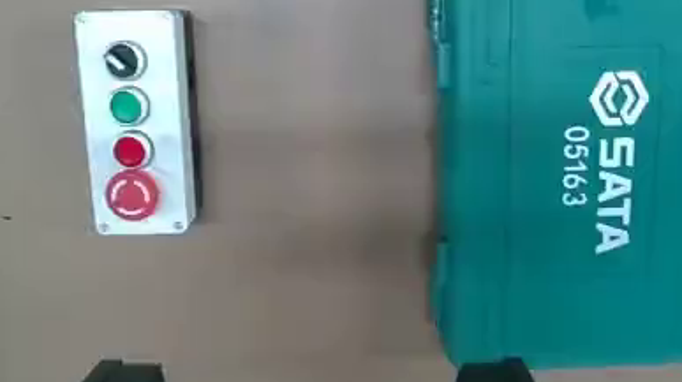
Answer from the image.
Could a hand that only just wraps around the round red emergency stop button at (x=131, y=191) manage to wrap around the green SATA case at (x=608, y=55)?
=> no
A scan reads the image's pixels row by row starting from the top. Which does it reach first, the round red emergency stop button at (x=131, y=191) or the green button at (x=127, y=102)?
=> the green button
